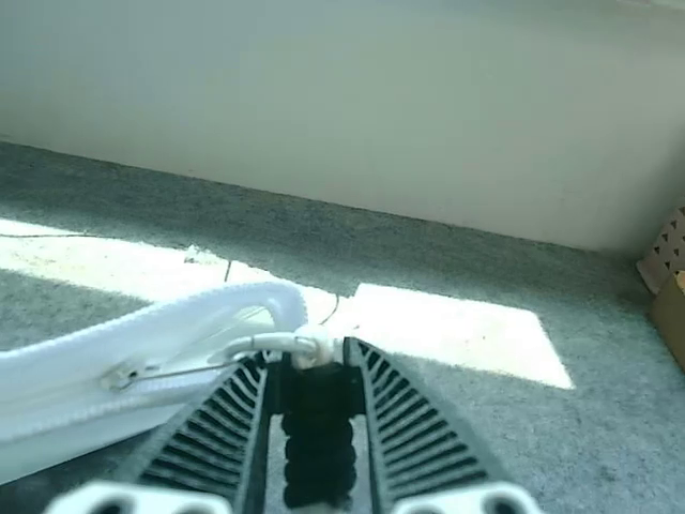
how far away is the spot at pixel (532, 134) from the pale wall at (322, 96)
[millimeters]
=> 201 millimeters
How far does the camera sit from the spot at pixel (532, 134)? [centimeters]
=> 46.0 centimeters
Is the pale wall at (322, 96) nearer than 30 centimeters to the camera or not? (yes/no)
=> No
